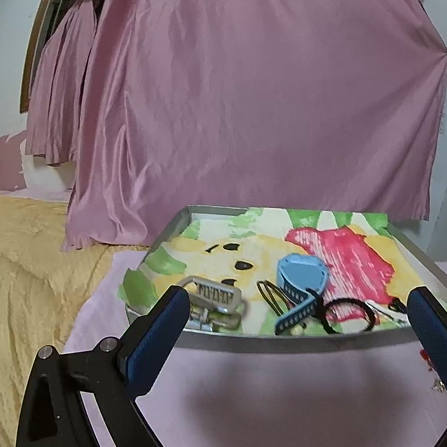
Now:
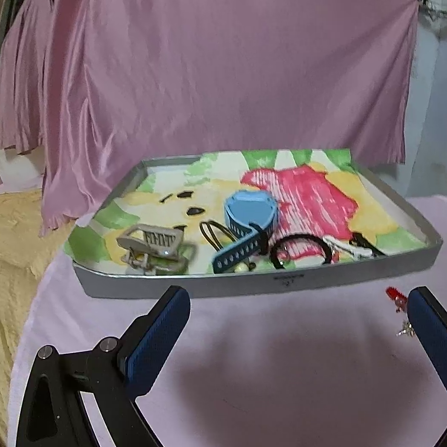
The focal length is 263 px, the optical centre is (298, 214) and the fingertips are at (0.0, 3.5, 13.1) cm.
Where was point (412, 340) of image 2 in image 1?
[440, 394]
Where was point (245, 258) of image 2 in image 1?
[300, 321]
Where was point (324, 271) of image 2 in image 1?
[371, 336]
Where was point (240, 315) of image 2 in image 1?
[290, 370]
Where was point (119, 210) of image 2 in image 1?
[167, 255]
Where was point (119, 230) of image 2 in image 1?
[168, 276]
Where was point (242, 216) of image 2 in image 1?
[297, 280]
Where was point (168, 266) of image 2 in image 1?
[224, 321]
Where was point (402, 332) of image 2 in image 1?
[433, 389]
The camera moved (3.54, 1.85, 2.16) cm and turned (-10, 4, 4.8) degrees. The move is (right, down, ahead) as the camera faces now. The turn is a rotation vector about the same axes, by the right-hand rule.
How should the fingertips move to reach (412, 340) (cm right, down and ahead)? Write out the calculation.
In image 1: (440, 394)
Lens distortion: too large to triangulate
Depth by eye ≈ 17.6 cm
Right of the camera ≈ 8.9 cm
Down from the camera ≈ 9.9 cm
From the fingertips = (right, down, depth) - fingertips = (8.9, 9.9, 17.6) - (0.0, 3.5, 13.1) = (8.9, 6.4, 4.5) cm
Would the fingertips close on that exact spot? no
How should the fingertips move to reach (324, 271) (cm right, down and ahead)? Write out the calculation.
In image 1: (371, 336)
Lens distortion: too large to triangulate
Depth by eye ≈ 20.0 cm
Right of the camera ≈ 2.0 cm
Down from the camera ≈ 4.5 cm
From the fingertips = (right, down, depth) - fingertips = (2.0, 4.5, 20.0) - (0.0, 3.5, 13.1) = (2.0, 1.0, 6.9) cm
Would the fingertips close on that exact spot? no
